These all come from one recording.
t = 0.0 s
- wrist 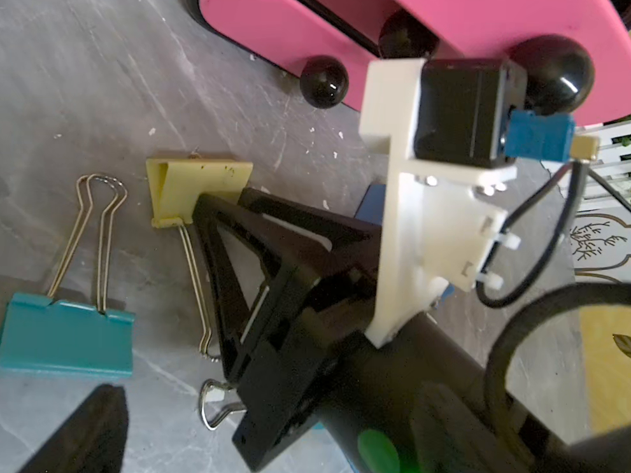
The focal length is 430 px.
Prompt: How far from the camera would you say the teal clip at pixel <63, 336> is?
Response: The teal clip at pixel <63, 336> lies at roughly 16.3 centimetres from the camera.

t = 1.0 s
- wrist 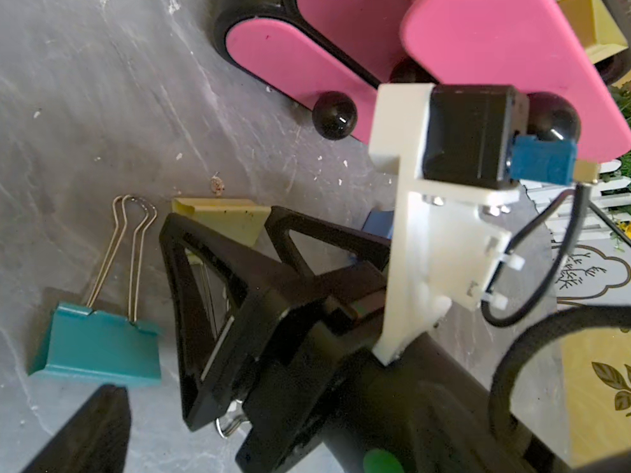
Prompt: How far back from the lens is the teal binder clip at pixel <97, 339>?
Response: Measured from the camera, the teal binder clip at pixel <97, 339> is 18.0 centimetres away.

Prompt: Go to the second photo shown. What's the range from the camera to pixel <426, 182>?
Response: The depth of pixel <426, 182> is 14.7 centimetres.

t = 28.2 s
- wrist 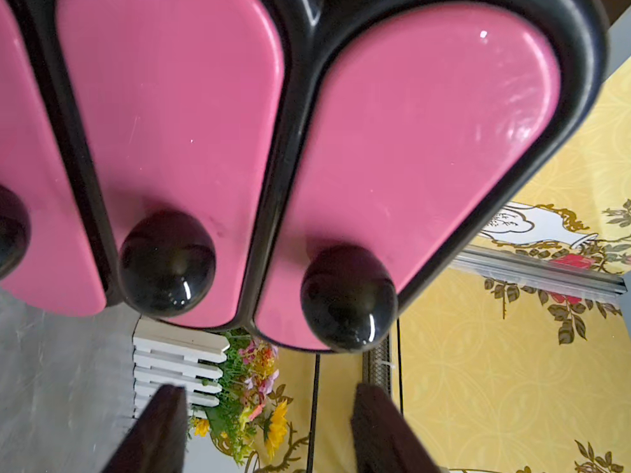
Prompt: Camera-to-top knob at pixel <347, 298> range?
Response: From the viewpoint of this photo, the top knob at pixel <347, 298> is 13.2 centimetres away.

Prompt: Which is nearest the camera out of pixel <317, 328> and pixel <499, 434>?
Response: Of pixel <317, 328> and pixel <499, 434>, the camera is closer to pixel <317, 328>.

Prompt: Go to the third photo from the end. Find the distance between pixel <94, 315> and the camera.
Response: From the lens, pixel <94, 315> is about 17.7 centimetres away.

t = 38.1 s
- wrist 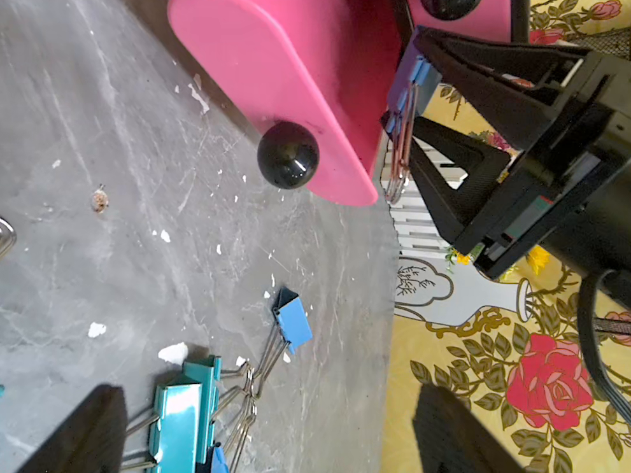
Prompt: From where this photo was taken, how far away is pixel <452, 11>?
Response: The distance between the camera and pixel <452, 11> comes out to 20.4 centimetres.

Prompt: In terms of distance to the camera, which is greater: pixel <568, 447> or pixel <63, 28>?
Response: Between pixel <568, 447> and pixel <63, 28>, the object deeper in the scene is pixel <568, 447>.

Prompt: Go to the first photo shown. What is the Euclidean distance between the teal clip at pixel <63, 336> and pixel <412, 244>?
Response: The segment joining the teal clip at pixel <63, 336> and pixel <412, 244> has a length of 13.6 centimetres.

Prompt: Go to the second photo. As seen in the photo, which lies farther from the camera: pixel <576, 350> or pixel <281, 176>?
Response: For pixel <576, 350> versus pixel <281, 176>, the deeper object is pixel <576, 350>.

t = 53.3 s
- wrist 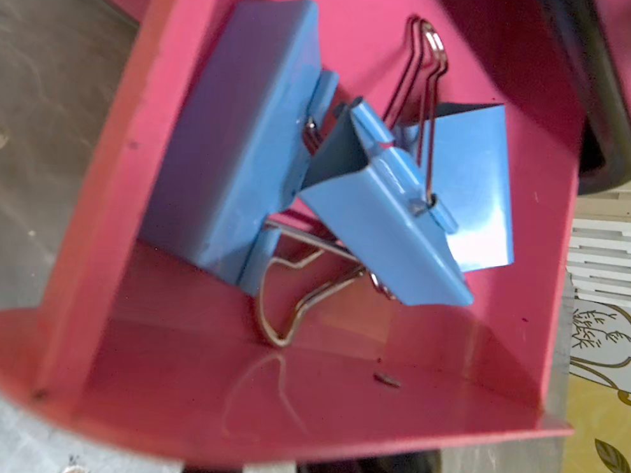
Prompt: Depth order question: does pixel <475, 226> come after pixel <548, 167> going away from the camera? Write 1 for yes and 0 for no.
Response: 0

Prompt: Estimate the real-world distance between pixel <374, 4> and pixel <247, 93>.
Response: The actual distance between pixel <374, 4> and pixel <247, 93> is close to 6.0 centimetres.

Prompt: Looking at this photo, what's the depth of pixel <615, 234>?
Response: The image puts pixel <615, 234> at a depth of 50.6 centimetres.

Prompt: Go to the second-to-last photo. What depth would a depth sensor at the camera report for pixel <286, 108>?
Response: The estimated depth of pixel <286, 108> from the camera is 19.0 centimetres.

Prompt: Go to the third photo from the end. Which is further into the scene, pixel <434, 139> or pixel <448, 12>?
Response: Comparing pixel <448, 12> and pixel <434, 139>, the more distant object is pixel <434, 139>.

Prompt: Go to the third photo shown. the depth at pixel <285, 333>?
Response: The camera depth at pixel <285, 333> is 20.1 centimetres.

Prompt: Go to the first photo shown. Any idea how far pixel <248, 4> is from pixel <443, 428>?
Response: The 3D distance between pixel <248, 4> and pixel <443, 428> comes to 20.1 centimetres.

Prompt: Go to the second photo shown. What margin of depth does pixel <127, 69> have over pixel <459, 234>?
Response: Relative to pixel <459, 234>, pixel <127, 69> is further back by 5.6 centimetres.

